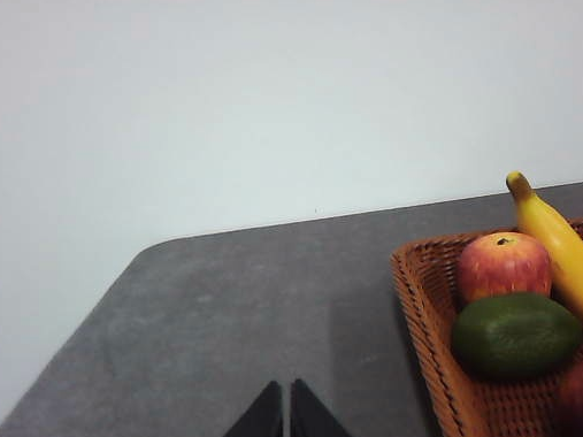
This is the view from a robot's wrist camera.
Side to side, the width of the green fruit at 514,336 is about 57 millimetres.
